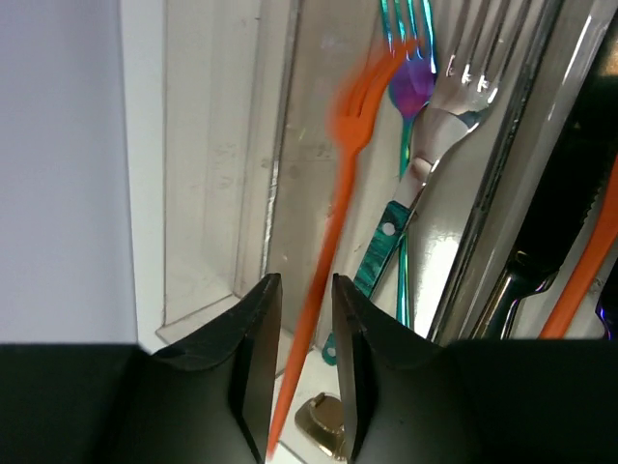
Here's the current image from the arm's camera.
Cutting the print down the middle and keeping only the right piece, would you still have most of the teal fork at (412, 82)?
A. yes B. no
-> A
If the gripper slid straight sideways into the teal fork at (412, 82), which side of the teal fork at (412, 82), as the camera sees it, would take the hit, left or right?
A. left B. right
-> A
